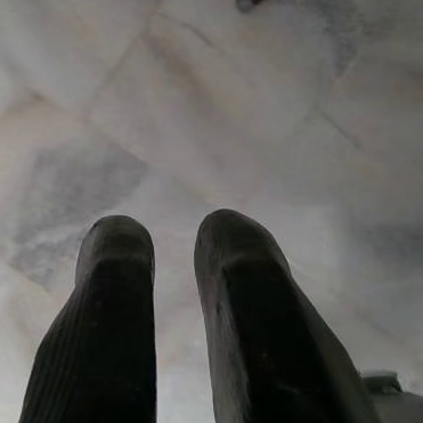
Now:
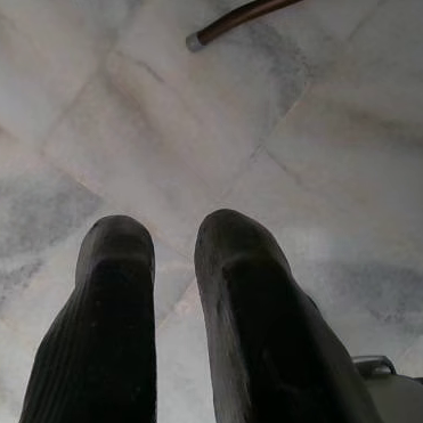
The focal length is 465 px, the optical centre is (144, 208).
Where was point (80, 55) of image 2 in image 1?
[123, 18]
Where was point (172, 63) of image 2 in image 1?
[221, 24]
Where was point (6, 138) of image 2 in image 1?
[47, 106]
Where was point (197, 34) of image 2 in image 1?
out of view
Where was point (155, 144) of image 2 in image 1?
[205, 109]
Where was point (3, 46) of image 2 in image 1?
[42, 11]
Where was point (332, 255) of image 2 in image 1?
[392, 219]
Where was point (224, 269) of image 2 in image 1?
on the gripper
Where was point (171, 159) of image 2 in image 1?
[222, 123]
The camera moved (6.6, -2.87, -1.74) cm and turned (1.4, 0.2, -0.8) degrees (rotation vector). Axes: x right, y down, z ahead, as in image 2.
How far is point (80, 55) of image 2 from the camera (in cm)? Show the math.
In image 1: (123, 18)
Lens distortion: small
With the camera's turn undone = (123, 18) rotated by (-1.4, -0.2, 0.8) degrees = (124, 31)
Disparity in x = 124 - 80 = 44 px
Pixels from centre = 124 - 144 = -20 px
Depth = (focal length · move right - pixels from centre · move ahead) / disparity = (465 · 6.6 - (-20) · (-1.74)) / 44 = (3069 - 34.8) / 44 = 3034.2 / 44 = 69.0 cm
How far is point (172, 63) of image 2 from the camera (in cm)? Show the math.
In image 1: (221, 24)
Lens distortion: small
With the camera's turn undone = (221, 24) rotated by (-1.4, -0.2, 0.8) degrees = (221, 38)
Disparity in x = 221 - 172 = 49 px
Pixels from centre = 221 - 144 = 77 px
Depth = (focal length · move right - pixels from centre · move ahead) / disparity = (465 · 6.6 - 77 · (-1.74)) / 49 = (3069 - (-133.98)) / 49 = 3202.98 / 49 = 65.4 cm
